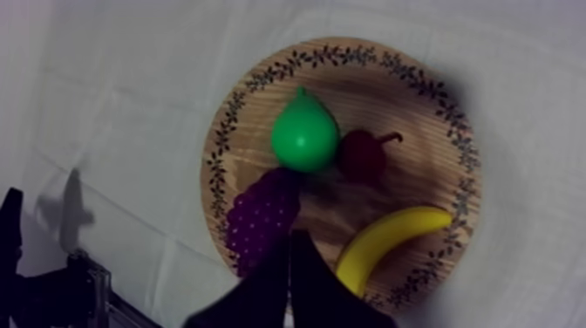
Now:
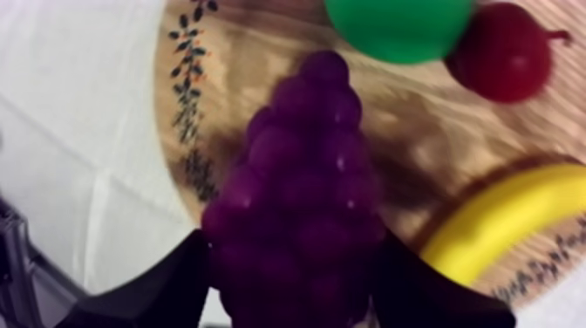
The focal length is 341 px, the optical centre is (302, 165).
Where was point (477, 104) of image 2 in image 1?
[359, 183]
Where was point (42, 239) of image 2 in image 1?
[121, 287]
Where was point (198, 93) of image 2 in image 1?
[223, 192]
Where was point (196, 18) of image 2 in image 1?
[219, 154]
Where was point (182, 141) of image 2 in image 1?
[216, 216]
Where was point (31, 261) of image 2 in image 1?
[109, 303]
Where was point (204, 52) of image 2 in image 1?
[225, 171]
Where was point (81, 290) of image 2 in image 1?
[148, 319]
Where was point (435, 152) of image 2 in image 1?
[341, 212]
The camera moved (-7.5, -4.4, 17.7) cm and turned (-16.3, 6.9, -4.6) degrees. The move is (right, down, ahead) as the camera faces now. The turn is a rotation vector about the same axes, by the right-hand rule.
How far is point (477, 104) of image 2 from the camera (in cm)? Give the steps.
Match in image 1: (359, 183)
Lens distortion: too large to triangulate
Depth ≈ 16.2 cm
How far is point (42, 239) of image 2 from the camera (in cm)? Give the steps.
Match in image 1: (121, 287)
Lens distortion: too large to triangulate
Depth ≈ 27.8 cm
